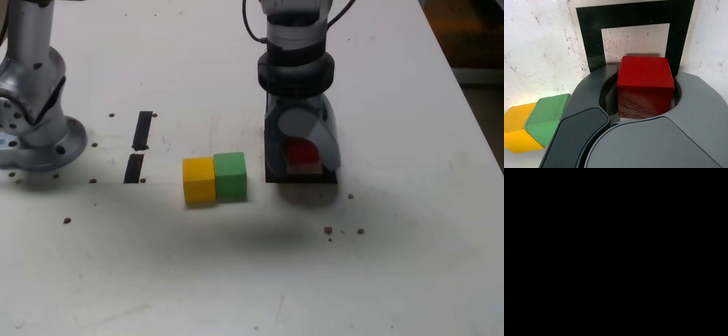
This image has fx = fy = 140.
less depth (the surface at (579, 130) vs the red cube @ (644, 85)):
The surface at (579, 130).
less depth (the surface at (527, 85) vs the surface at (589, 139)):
The surface at (589, 139).
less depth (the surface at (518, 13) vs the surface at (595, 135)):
The surface at (595, 135).
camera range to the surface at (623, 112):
4.3 in.
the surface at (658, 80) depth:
3.8 in.
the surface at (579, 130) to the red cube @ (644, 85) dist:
2.0 in.
